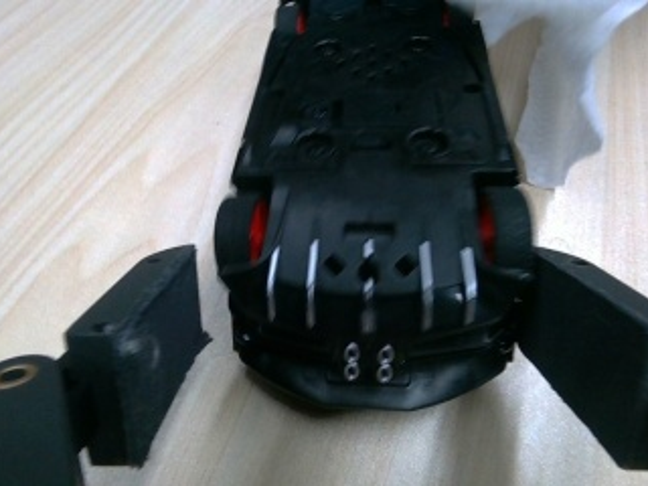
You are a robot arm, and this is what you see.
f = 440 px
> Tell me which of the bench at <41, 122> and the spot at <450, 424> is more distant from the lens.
The bench at <41, 122>.
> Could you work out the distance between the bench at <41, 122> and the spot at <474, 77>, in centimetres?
15.6 cm.
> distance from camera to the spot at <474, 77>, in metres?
0.103 m.
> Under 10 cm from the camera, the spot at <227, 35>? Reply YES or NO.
NO.
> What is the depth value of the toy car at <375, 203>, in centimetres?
8.4 cm.
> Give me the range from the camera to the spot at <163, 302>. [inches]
2.9 in.
